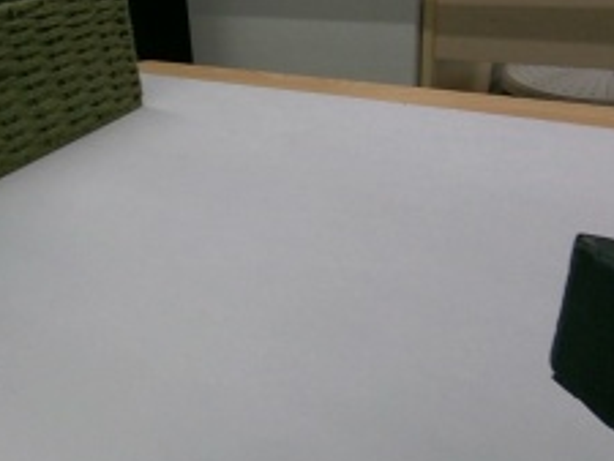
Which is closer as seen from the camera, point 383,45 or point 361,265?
point 361,265

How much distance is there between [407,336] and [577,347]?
6.54 inches

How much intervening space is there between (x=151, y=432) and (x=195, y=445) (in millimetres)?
18

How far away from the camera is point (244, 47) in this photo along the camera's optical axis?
5.910ft

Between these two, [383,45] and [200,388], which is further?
[383,45]

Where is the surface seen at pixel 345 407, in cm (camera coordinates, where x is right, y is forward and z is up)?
(1.3, 22.9, -6.6)

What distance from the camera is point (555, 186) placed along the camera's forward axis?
36.6 centimetres

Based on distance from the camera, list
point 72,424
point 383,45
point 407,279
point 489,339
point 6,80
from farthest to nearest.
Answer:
point 383,45, point 6,80, point 407,279, point 489,339, point 72,424

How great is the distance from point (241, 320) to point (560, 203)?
193mm

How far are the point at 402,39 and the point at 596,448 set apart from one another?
147.7cm

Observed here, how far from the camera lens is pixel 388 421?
22.4 cm

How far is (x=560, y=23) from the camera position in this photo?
1.402 metres

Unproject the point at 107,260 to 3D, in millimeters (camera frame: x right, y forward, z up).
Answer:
(-112, 321, -17)

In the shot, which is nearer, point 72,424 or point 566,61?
point 72,424

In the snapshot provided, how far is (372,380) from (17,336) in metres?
0.165

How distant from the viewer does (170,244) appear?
0.331 meters

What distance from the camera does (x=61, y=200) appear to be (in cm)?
38.4

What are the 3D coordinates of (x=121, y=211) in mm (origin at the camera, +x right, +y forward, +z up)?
(-119, 367, 12)

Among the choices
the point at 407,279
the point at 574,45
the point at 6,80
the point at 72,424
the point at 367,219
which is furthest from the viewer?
the point at 574,45

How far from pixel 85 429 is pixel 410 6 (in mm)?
1486

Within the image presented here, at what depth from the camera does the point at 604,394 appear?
9.5 centimetres

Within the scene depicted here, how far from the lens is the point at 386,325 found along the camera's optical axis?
26.8 cm

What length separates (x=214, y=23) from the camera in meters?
1.809
